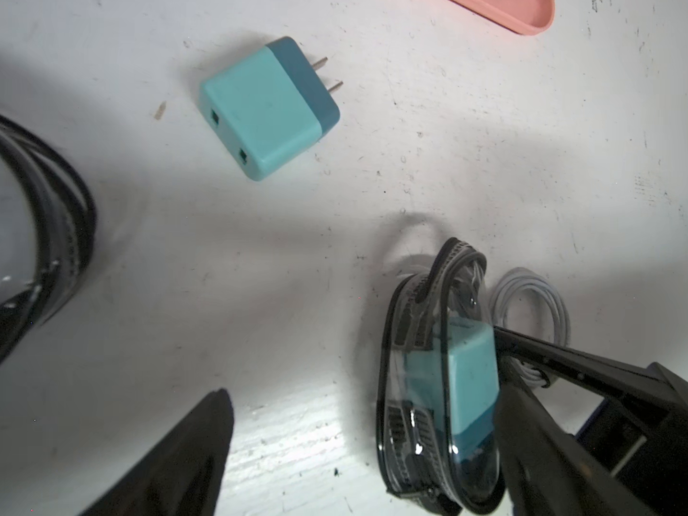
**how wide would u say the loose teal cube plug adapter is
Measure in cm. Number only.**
4.9

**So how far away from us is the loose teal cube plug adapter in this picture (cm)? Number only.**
13.0

